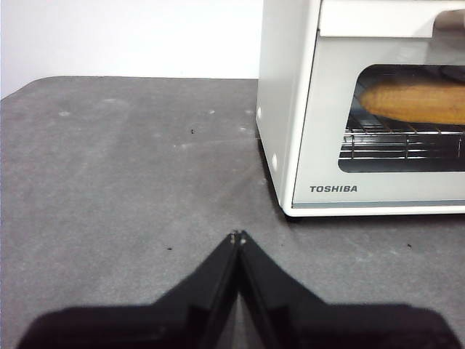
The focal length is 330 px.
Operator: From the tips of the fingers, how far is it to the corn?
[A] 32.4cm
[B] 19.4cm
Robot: B
